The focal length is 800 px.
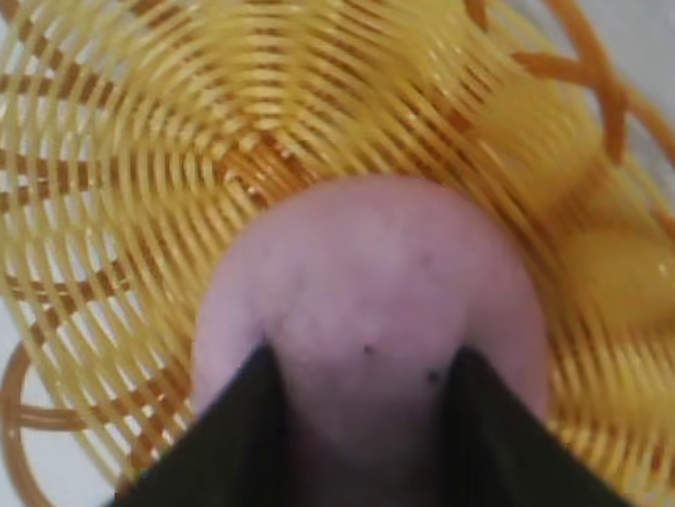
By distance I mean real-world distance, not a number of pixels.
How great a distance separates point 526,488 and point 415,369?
1.18 inches

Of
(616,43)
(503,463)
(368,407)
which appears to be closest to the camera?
(503,463)

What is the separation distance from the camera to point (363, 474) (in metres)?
0.112

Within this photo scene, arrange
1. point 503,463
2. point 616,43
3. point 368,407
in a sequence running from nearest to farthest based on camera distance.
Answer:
point 503,463, point 368,407, point 616,43

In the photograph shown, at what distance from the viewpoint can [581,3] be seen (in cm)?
14.6

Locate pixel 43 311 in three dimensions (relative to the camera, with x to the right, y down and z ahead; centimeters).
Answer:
(-5.8, 1.1, 16.3)

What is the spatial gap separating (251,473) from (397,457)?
0.086 feet

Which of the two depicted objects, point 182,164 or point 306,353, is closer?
point 306,353

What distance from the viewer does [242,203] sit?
0.518 feet

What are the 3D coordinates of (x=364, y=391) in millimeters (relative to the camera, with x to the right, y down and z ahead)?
(4, 19, 111)

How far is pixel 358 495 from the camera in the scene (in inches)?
4.44

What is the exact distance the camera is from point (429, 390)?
4.43 inches

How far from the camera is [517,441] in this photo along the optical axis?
0.307 ft

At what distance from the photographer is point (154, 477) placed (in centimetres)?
8.7

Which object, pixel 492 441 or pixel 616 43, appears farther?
pixel 616 43

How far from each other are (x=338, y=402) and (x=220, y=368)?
2.1cm

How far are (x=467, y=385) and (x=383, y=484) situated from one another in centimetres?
1.8

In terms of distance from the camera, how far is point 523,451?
0.301 ft

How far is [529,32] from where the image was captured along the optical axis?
151 millimetres

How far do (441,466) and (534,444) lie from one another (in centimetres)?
2.4

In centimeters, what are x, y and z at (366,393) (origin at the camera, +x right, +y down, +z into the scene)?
(0.4, 1.9, 11.1)
